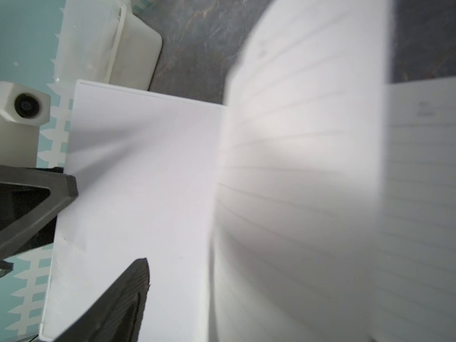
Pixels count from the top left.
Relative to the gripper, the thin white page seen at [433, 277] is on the right.
